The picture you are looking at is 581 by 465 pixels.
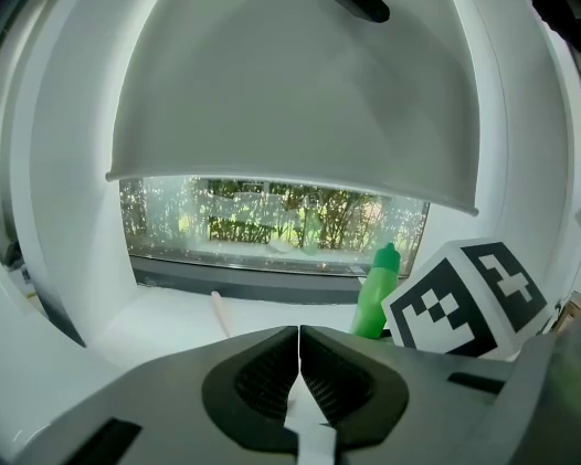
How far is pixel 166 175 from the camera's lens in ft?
0.815

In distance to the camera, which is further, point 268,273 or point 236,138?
point 268,273

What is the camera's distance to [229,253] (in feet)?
1.756

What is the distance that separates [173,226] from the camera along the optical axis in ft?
1.758

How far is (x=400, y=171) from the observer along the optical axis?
0.240 metres

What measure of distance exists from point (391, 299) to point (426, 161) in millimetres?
275

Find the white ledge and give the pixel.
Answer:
(167, 318)

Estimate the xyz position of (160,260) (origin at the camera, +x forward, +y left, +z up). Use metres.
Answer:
(0.465, 0.423, -0.083)

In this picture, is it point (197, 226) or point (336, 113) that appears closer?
point (336, 113)

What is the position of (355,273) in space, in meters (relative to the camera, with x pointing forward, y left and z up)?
(0.501, -0.207, -0.130)

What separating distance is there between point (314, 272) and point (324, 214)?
7.04 inches

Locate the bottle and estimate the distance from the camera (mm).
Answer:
(377, 296), 156 mm

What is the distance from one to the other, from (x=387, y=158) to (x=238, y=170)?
0.781ft

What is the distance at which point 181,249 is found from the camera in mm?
544

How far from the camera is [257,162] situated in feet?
0.813

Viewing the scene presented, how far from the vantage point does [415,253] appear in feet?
1.610

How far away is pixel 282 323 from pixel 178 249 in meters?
0.460

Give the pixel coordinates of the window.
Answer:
(276, 219)

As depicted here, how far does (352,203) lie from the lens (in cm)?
49.8

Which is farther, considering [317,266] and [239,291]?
[317,266]
